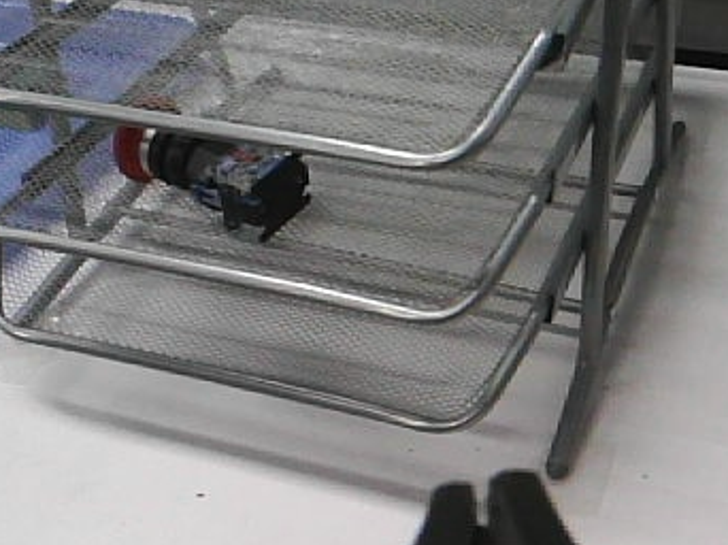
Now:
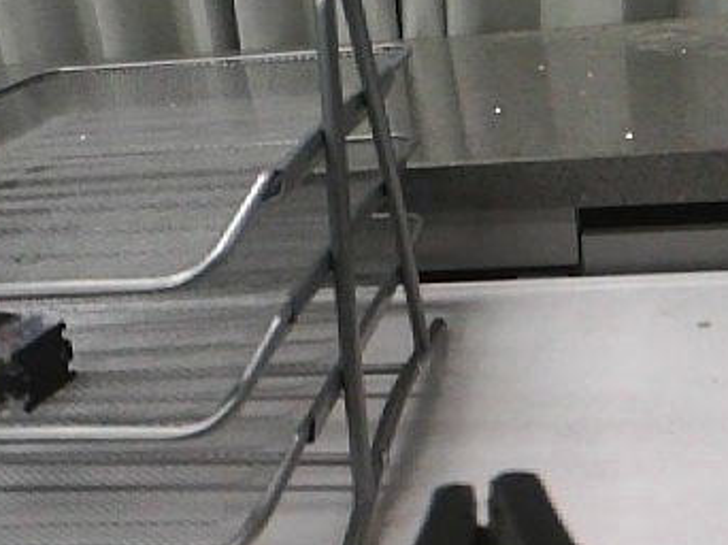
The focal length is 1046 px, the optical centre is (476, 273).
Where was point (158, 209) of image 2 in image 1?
[410, 25]
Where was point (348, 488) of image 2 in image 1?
[574, 336]
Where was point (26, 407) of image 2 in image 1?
[261, 237]
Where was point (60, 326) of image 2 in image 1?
[299, 153]
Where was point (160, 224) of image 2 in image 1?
[414, 54]
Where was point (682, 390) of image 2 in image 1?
out of view
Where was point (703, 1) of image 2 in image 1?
out of view
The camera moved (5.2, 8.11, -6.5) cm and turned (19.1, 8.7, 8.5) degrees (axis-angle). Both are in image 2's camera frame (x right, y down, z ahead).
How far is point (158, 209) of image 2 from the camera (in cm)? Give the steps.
Match in image 1: (410, 25)
Lens distortion: small
Without the rotation = (410, 25) rotated by (-19.1, -8.7, -8.5) degrees = (240, 401)
Disparity in y = 401 - 209 = 192 px
Pixels from centre = 401 - 273 = 128 px
Depth = (focal length * move down - pixels from centre * move ahead) / disparity = (1046 * 8.11 - 128 * (-6.5)) / 192 = (8483.06 - (-832)) / 192 = 9315.06 / 192 = 48.5 cm
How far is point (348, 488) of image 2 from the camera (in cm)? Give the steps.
Match in image 1: (574, 336)
Lens distortion: small
Without the rotation = (574, 336) rotated by (-19.1, -8.7, -8.5) degrees = (452, 701)
Disparity in y = 701 - 488 = 213 px
Pixels from centre = 701 - 273 = 428 px
Depth = (focal length * move down - pixels from centre * move ahead) / disparity = (1046 * 8.11 - 428 * (-6.5)) / 213 = (8483.06 - (-2782)) / 213 = 11265.06 / 213 = 52.9 cm
